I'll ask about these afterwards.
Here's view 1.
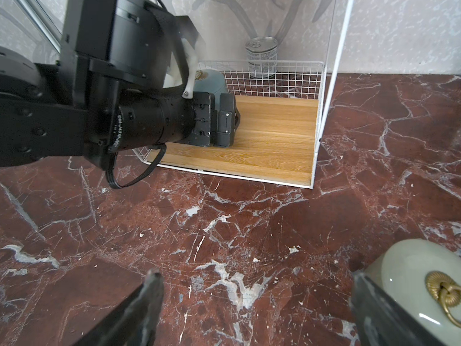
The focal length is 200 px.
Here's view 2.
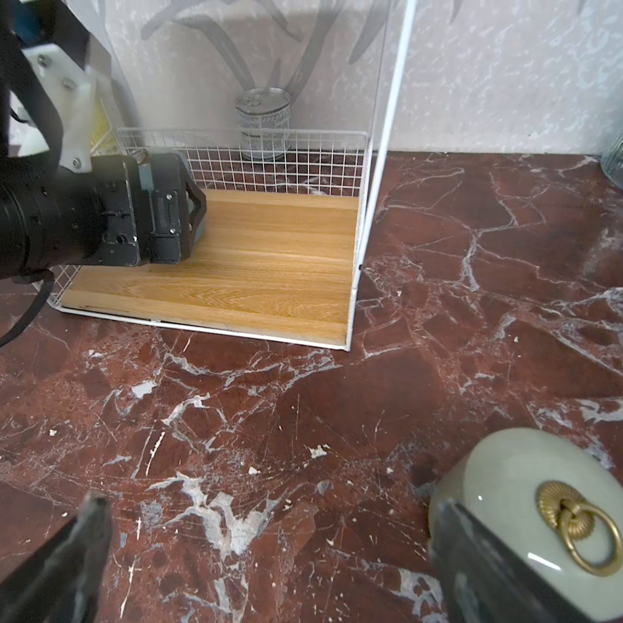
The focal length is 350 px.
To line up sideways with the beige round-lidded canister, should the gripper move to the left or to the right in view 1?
right
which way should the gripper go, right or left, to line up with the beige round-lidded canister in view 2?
right
